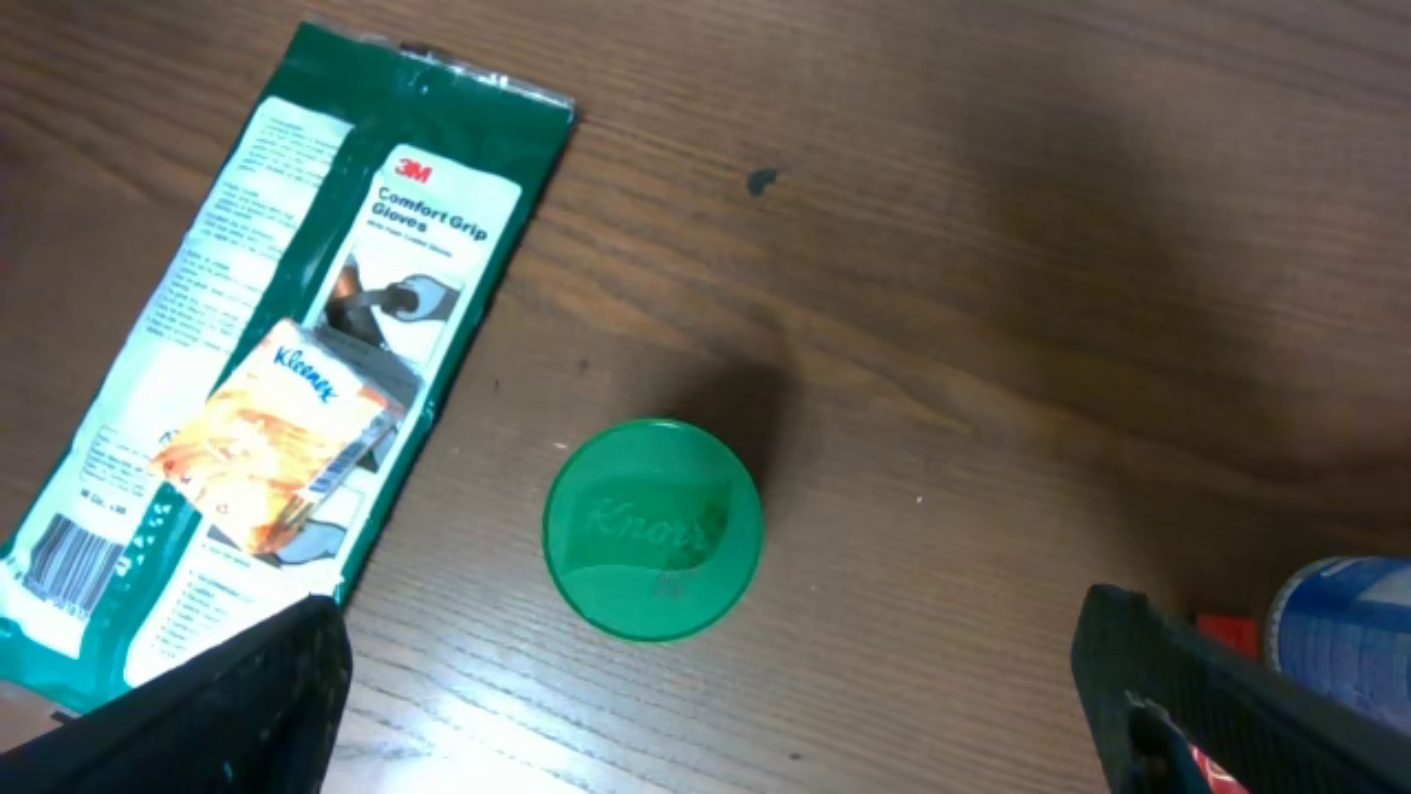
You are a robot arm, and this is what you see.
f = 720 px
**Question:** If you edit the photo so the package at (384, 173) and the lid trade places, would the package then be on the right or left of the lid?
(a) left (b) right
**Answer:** b

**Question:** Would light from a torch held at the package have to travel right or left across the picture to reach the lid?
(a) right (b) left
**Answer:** a

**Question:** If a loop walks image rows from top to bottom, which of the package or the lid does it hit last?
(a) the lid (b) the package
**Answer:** a

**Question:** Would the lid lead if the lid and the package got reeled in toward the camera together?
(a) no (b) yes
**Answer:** b

